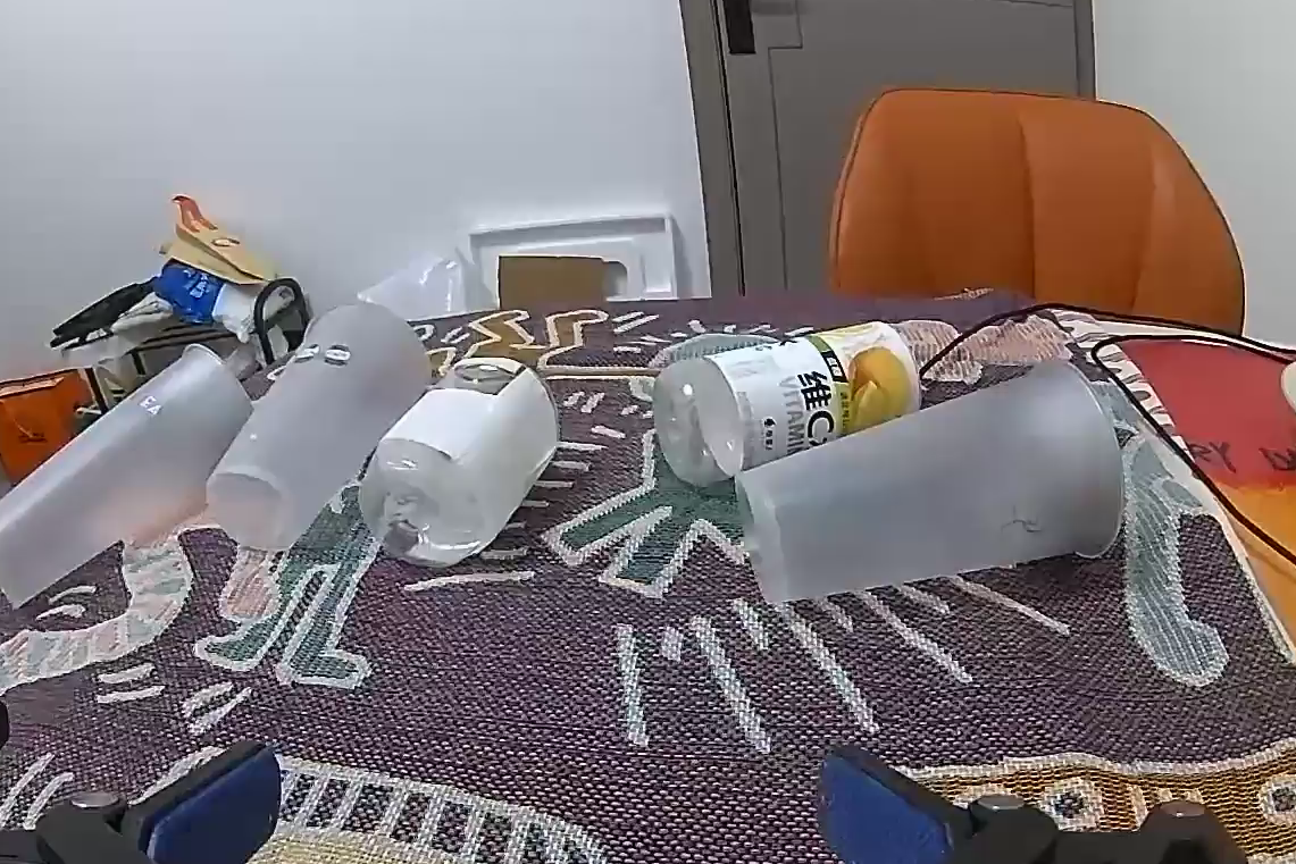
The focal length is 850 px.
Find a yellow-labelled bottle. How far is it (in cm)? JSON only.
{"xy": [792, 405], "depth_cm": 38.8}
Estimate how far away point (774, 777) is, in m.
0.268
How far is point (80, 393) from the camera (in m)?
2.211
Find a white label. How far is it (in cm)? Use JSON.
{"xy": [468, 462], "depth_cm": 37.1}
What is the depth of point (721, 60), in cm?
150.4
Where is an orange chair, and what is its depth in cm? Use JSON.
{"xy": [1042, 195], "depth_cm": 73.9}
